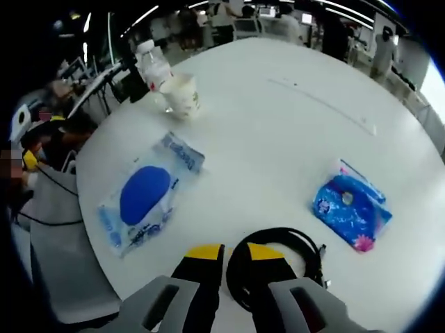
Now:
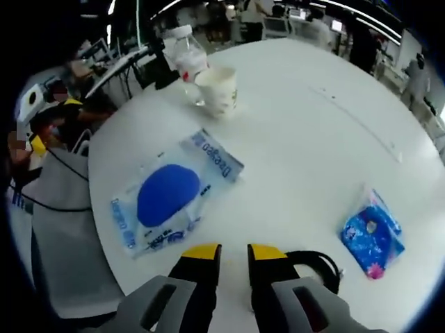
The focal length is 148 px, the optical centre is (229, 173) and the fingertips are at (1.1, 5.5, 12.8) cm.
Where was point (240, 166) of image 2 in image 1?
[201, 157]
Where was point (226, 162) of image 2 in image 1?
[190, 156]
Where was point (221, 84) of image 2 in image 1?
[182, 89]
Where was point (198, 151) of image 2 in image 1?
[167, 151]
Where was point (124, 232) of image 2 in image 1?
[110, 234]
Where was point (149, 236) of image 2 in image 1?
[132, 233]
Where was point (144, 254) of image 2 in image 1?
[129, 251]
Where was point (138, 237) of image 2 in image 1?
[122, 236]
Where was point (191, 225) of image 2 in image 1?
[165, 216]
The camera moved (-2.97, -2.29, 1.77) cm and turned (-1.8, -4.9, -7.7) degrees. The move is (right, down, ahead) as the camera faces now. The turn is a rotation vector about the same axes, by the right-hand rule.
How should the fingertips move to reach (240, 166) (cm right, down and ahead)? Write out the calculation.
In image 1: (201, 157)
Lens distortion: small
Corrected for the turn = (201, 157) rotated by (1.8, 4.9, 7.7) degrees = (216, 150)
Parallax in x = 216 - 240 = -24 px
Pixels from centre = 216 - 229 = -13 px
Depth = (focal length * move right - pixels from centre * move ahead) / parallax = (148 * (-2.97) - (-13) * 1.77) / (-24) = (-439.56 - (-23.01)) / (-24) = -416.55 / (-24) = 17.4 cm
Right of the camera = (x - centre x) * depth / focal length = (240 - 229) * 17.4 / 148 = 1.3 cm
Down from the camera = (y - centre y) * depth / focal length = (166 - 173) * 17.4 / 148 = -0.8 cm
Offset = (right, down, depth) - fingertips = (1.3, -0.8, 17.4) - (1.1, 5.5, 12.8) = (0.2, -6.3, 4.6) cm
Would the fingertips close on that exact spot? no
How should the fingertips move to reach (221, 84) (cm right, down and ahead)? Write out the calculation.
In image 1: (182, 89)
Lens distortion: too large to triangulate
Estimated depth: about 18.3 cm
Right of the camera: about -1.2 cm
Down from the camera: about -12.6 cm
Offset = (right, down, depth) - fingertips = (-1.2, -12.6, 18.3) - (1.1, 5.5, 12.8) = (-2.3, -18.1, 5.5) cm
Would the fingertips close on that exact spot? no
